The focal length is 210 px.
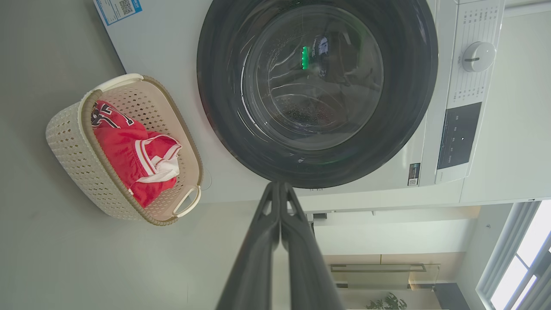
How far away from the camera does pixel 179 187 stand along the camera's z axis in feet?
1.411

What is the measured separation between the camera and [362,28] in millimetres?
354

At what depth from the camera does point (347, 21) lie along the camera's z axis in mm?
355

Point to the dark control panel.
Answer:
(458, 136)

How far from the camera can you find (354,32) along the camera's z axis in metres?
0.365

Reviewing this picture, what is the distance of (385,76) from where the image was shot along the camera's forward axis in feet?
1.221

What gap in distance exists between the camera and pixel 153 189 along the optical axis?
0.343m

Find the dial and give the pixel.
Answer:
(478, 56)
